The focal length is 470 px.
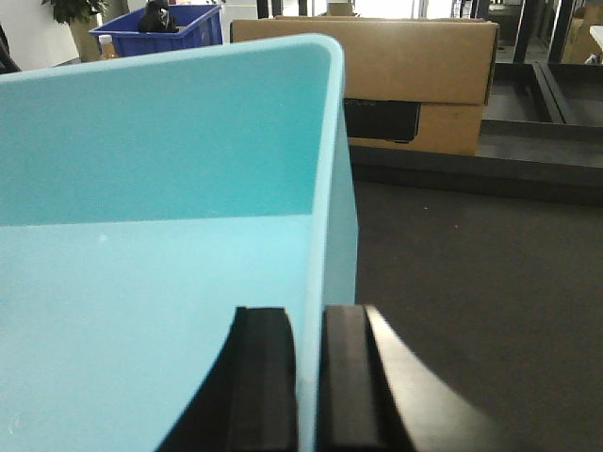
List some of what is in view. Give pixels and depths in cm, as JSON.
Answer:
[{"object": "cardboard box", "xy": [415, 75], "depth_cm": 84.9}]

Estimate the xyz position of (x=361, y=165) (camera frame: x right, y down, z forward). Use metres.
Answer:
(0.124, -0.091, 0.954)

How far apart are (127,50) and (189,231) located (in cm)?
145.2

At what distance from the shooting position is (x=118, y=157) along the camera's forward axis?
0.26m

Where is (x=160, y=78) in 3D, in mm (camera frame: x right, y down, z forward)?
(-72, -68, 242)

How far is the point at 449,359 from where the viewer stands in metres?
0.58

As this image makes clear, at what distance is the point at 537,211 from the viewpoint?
841mm

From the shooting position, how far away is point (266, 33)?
877mm

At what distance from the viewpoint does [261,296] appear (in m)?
0.24

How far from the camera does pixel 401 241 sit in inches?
30.80

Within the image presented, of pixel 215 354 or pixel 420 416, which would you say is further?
pixel 215 354

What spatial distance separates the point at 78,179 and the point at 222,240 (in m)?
0.09

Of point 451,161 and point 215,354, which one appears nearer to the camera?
point 215,354

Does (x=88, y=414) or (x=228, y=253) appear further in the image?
(x=228, y=253)

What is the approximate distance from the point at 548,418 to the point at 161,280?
46.8 cm

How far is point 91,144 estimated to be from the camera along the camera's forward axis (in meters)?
0.26

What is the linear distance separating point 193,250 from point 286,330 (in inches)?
6.86

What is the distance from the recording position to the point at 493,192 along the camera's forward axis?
895 mm
